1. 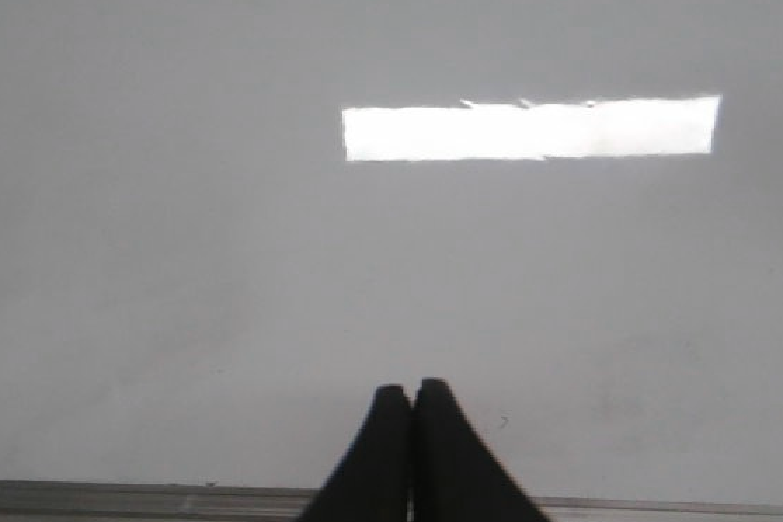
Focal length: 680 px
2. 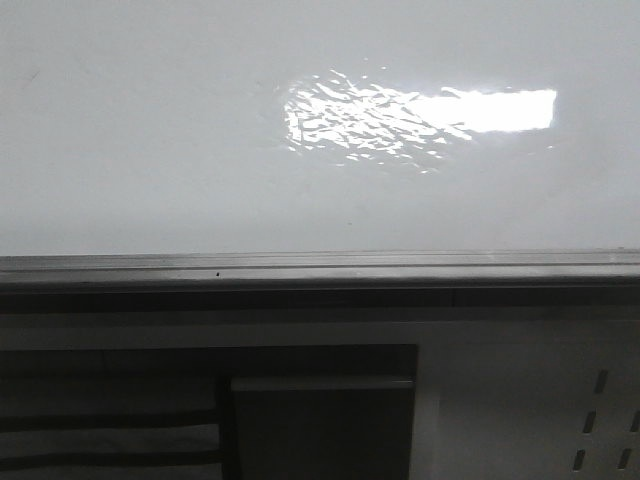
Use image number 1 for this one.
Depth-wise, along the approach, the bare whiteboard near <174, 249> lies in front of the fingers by 0.16 meters.
